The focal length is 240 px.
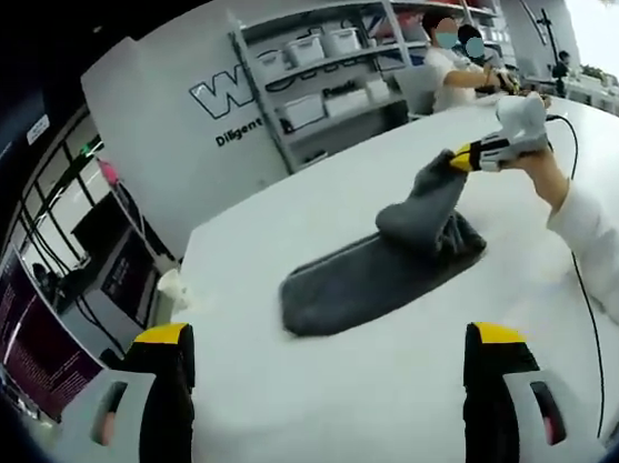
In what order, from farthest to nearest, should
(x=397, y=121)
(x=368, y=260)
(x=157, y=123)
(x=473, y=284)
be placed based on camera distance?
1. (x=397, y=121)
2. (x=157, y=123)
3. (x=368, y=260)
4. (x=473, y=284)

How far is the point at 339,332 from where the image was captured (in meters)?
0.331

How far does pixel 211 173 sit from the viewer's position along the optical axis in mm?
2358

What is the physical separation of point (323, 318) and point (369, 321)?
70 mm

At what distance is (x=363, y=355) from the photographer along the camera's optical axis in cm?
28.6

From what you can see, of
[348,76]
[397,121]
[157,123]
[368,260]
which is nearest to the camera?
[368,260]

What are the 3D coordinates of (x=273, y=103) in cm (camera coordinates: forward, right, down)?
(224.9, -40.2, -136.3)

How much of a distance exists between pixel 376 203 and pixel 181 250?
2.544 meters

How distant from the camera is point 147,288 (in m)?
1.916

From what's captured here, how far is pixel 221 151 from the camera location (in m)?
2.304

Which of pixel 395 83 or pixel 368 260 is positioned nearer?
pixel 368 260

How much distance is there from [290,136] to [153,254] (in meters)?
1.910

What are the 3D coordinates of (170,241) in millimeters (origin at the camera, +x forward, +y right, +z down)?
(2375, -1601, 125)

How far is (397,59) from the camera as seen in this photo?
2.306 metres

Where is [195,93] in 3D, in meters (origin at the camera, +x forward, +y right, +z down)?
(1.930, -1.218, -1.403)

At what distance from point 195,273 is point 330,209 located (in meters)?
0.439

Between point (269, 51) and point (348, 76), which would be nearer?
point (269, 51)

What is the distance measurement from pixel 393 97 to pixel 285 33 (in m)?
1.396

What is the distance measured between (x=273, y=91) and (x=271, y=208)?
2021 millimetres

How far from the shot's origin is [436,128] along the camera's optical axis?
0.834m

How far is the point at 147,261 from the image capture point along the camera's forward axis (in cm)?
212.7

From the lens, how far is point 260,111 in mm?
2248

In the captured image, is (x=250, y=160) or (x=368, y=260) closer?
(x=368, y=260)
